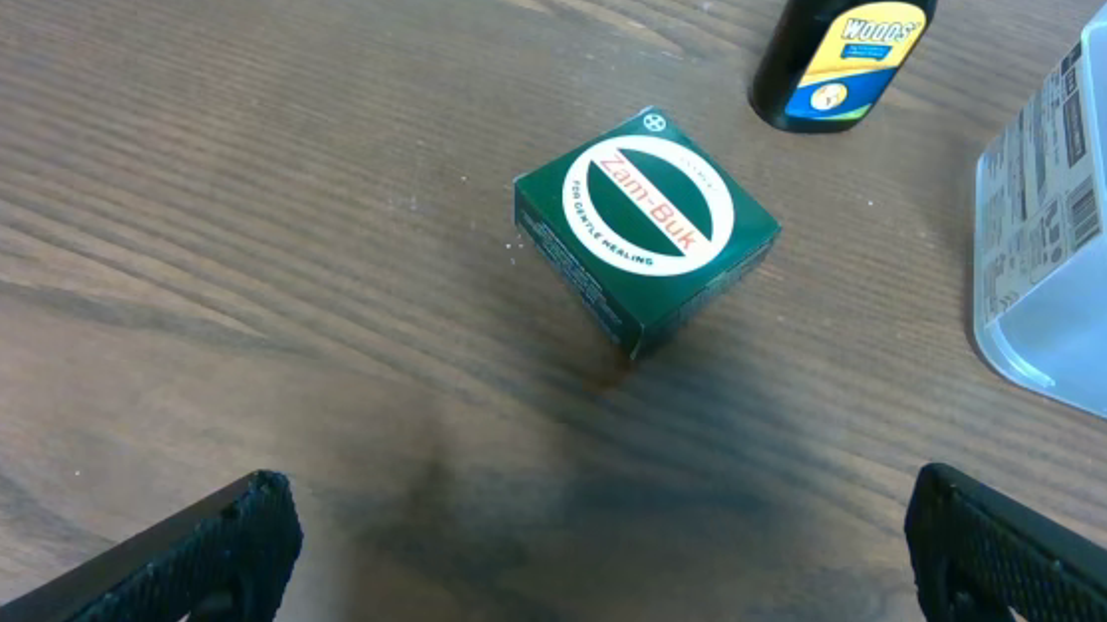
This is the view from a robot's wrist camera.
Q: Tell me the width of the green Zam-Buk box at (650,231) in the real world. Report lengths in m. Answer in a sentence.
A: For the green Zam-Buk box at (650,231), the width is 0.064 m.
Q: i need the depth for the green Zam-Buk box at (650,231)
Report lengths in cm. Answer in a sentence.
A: Relative to the camera, the green Zam-Buk box at (650,231) sits at a depth of 20.4 cm.
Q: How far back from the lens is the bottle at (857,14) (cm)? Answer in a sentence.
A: The camera is separated from the bottle at (857,14) by 22.2 cm.
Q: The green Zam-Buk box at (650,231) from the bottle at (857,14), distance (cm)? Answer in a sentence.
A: The distance separating the green Zam-Buk box at (650,231) and the bottle at (857,14) is roughly 10.7 cm.
